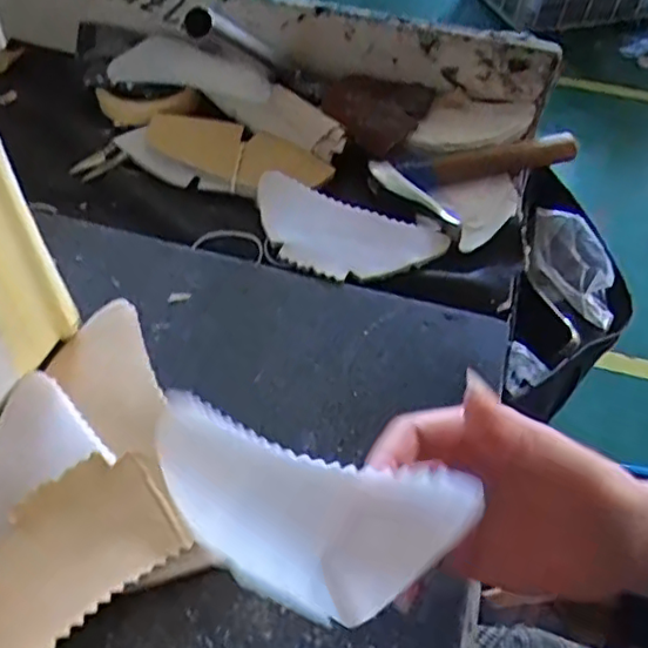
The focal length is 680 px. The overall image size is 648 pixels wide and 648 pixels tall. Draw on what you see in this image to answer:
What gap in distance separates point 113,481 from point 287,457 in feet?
0.410

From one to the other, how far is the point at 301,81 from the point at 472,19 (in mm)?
1990

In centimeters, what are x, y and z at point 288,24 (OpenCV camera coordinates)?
(-3.1, -26.2, 59.7)

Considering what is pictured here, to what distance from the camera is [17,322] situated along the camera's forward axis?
36.5cm

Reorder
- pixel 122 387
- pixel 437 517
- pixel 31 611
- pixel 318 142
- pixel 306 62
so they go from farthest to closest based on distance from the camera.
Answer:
pixel 306 62 → pixel 318 142 → pixel 122 387 → pixel 31 611 → pixel 437 517

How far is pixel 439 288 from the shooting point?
0.469m

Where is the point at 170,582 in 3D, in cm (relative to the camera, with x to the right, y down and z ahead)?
(-7.4, 12.5, 32.9)

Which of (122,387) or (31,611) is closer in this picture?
(31,611)

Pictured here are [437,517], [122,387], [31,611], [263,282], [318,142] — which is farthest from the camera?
[318,142]

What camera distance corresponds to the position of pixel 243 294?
0.455 m

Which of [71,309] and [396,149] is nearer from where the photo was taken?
[71,309]

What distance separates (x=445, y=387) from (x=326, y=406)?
7.4cm

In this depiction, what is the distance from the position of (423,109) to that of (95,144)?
0.922 ft

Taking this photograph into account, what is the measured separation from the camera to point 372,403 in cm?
40.7

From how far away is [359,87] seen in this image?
1.971 feet

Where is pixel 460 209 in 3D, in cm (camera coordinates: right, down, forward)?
(10.4, -8.7, 51.9)

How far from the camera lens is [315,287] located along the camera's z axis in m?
0.466

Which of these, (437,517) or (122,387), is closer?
(437,517)

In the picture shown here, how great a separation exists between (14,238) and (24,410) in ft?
0.321

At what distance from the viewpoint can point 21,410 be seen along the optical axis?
37.7 centimetres

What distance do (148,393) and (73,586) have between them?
115 mm

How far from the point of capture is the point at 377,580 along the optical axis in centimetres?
23.4

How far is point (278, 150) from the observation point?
570mm
